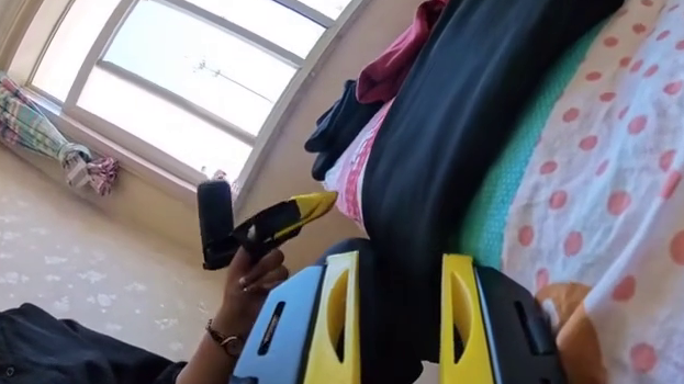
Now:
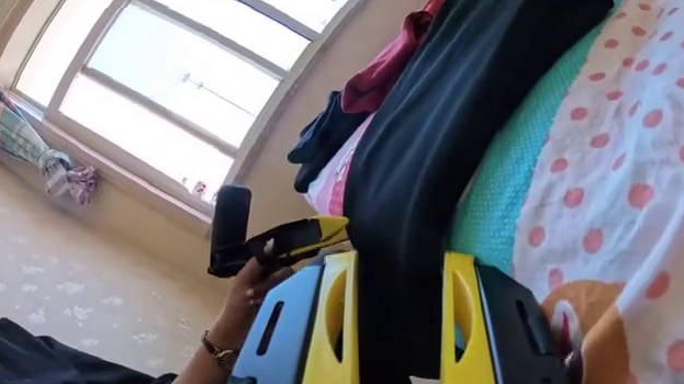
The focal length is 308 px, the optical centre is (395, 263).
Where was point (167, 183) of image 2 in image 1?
[187, 172]
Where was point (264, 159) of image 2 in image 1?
[281, 147]
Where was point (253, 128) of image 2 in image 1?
[270, 117]
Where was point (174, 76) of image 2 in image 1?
[190, 66]
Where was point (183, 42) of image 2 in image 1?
[199, 33]
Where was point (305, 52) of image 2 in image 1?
[321, 39]
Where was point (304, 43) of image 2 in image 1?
[320, 30]
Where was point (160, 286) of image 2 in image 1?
[181, 273]
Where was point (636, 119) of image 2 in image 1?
[623, 123]
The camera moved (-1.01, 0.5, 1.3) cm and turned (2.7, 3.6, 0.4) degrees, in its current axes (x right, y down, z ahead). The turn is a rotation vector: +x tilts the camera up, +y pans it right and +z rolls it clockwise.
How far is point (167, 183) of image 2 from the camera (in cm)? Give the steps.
Match in image 1: (187, 172)
Lens distortion: too large to triangulate
Depth by eye ≈ 142.5 cm
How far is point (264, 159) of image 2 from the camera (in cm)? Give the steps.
Match in image 1: (281, 147)
Lens distortion: too large to triangulate
Depth by eye ≈ 150.6 cm
